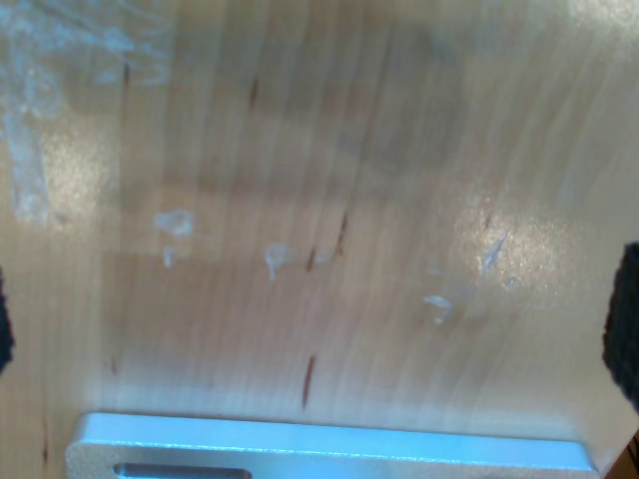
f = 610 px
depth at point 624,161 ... 12 cm
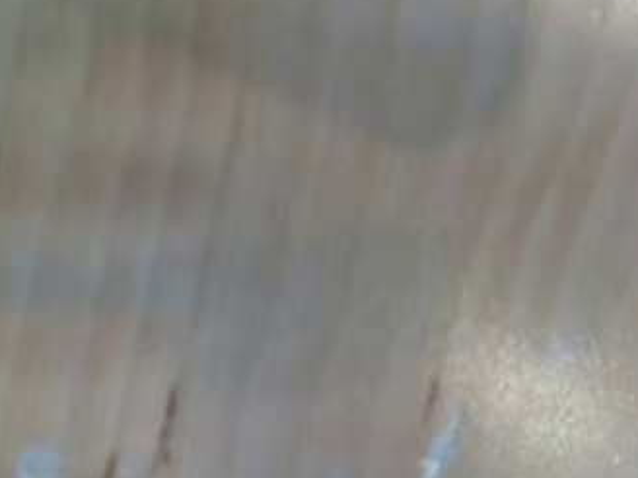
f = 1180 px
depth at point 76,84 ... 11 cm
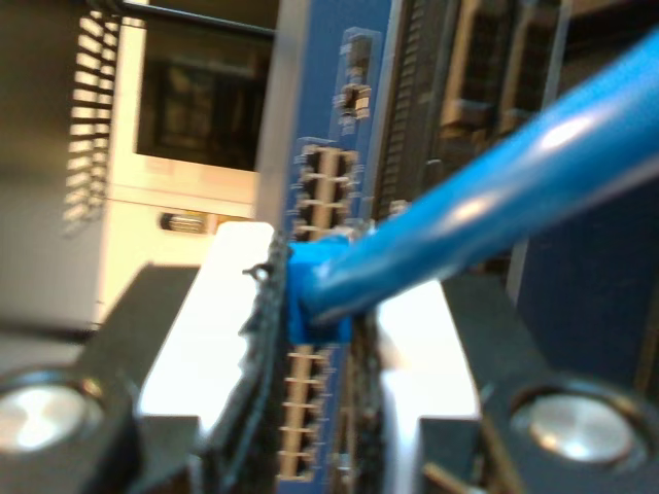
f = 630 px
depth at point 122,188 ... 276 cm
